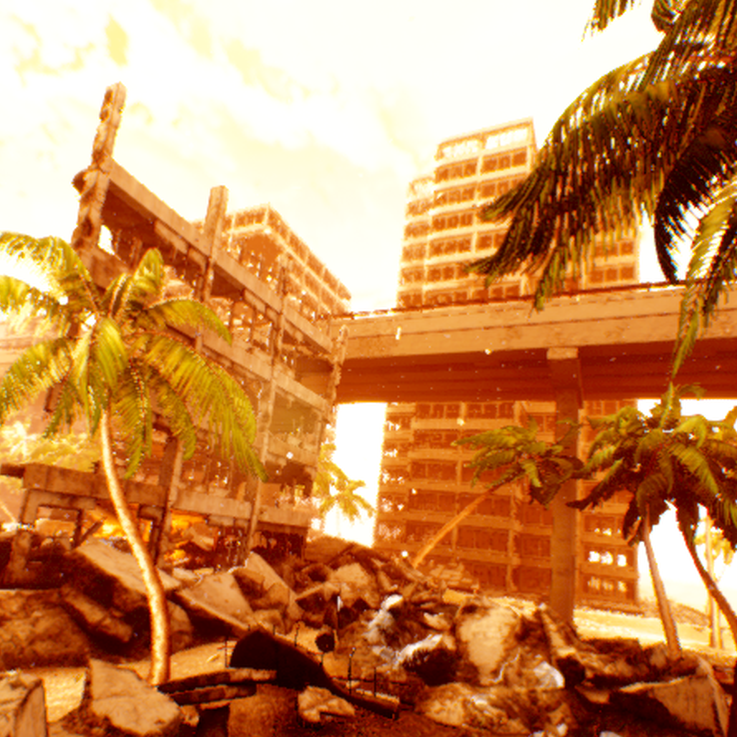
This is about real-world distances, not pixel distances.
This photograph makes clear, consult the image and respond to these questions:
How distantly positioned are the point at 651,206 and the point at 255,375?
53.8 feet

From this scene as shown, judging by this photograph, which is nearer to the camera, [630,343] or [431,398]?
[630,343]

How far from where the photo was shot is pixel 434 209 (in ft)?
201

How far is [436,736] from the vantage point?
968 centimetres

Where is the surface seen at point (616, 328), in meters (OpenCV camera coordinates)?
(14.08, -2.06, 32.19)

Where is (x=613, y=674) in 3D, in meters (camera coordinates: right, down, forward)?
(5.16, 6.52, 11.01)

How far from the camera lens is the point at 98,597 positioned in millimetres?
11984

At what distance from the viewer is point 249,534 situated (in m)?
21.0

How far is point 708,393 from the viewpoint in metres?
38.8

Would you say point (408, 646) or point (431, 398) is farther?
point (431, 398)

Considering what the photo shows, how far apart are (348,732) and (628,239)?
63773 millimetres

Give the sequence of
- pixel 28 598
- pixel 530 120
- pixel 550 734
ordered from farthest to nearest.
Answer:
1. pixel 530 120
2. pixel 28 598
3. pixel 550 734

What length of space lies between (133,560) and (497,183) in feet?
181

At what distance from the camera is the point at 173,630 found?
39.6ft

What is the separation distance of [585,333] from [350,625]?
23.8m

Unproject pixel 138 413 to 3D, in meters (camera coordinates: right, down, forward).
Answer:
(-4.21, 0.83, 9.30)

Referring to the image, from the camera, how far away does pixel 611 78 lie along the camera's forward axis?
809 centimetres

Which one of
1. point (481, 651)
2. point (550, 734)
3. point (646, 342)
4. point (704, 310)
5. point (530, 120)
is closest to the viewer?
point (704, 310)

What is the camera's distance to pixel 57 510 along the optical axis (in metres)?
29.0

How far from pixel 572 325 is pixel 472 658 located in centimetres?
2421

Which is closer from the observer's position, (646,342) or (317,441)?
(317,441)

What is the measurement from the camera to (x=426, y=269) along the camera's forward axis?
59.0 m

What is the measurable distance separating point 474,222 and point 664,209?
175ft
